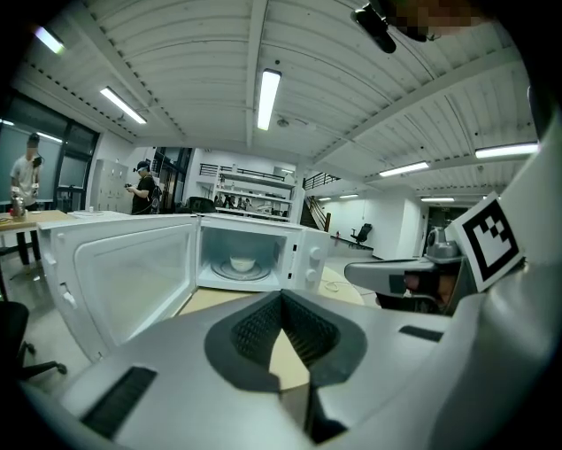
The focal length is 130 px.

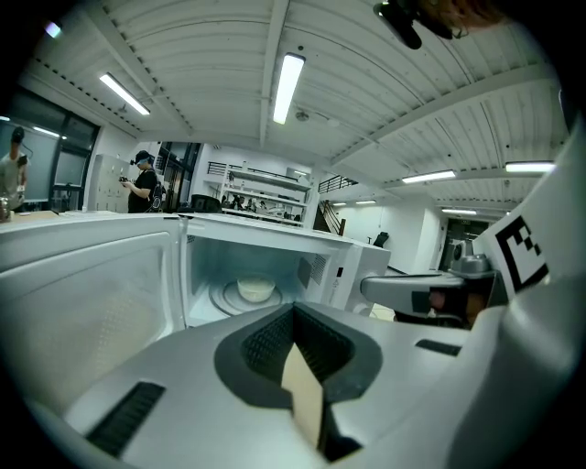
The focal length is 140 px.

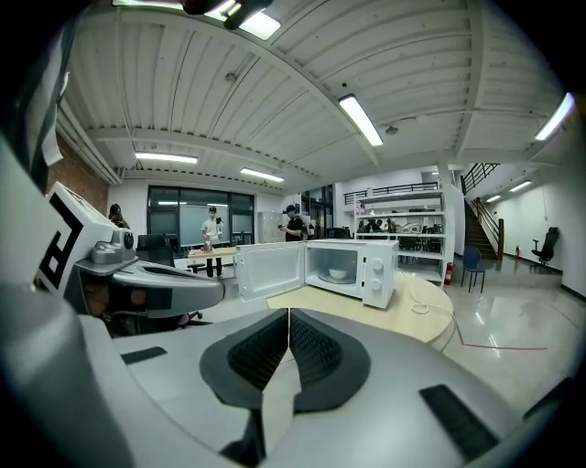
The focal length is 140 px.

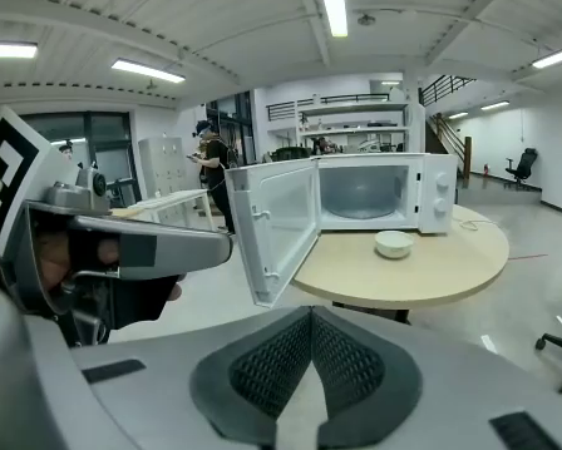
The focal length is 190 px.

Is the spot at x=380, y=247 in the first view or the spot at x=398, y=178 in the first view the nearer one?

The spot at x=398, y=178 in the first view.

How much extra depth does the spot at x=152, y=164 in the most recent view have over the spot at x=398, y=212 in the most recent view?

2.86 m.

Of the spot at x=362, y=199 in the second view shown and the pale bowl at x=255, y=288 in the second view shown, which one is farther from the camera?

The spot at x=362, y=199 in the second view shown.

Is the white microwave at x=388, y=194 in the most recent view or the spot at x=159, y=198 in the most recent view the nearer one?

The white microwave at x=388, y=194 in the most recent view.

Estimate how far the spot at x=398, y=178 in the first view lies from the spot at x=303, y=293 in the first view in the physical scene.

4.93 m.

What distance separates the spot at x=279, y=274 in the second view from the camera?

0.54 m.

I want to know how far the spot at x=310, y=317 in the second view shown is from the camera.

0.08 m.

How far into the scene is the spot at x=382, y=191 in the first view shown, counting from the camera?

4.33 m.

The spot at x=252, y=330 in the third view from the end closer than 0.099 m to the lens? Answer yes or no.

Yes.

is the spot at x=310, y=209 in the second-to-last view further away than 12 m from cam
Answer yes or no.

No.

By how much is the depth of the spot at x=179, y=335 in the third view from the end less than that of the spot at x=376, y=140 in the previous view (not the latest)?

1.65 m.

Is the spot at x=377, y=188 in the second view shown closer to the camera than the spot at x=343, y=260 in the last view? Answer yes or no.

No.

